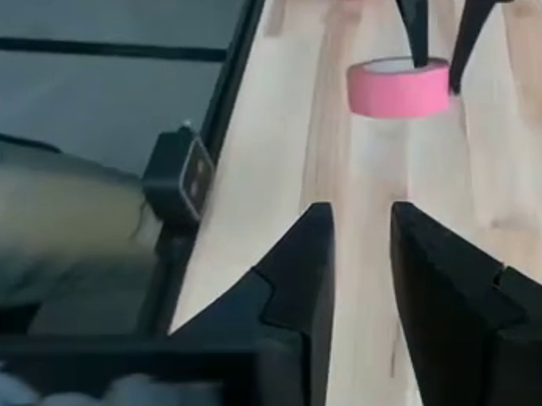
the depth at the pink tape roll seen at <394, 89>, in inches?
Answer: 10.8in.
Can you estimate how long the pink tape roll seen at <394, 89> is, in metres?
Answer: 0.055m.
